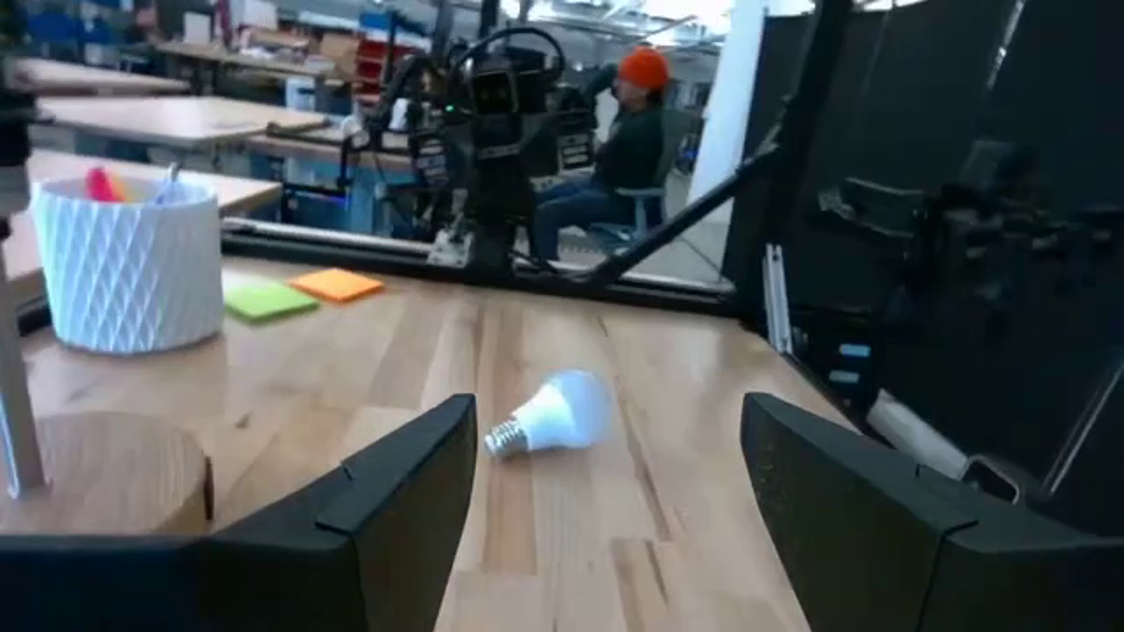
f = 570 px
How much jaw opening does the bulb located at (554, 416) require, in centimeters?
4.8cm
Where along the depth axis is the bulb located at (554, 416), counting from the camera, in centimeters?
39.6cm
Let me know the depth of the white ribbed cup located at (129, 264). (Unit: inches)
16.7in
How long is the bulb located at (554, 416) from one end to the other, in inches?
2.9in
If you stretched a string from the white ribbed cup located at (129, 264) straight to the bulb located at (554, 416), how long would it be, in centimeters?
34.0cm
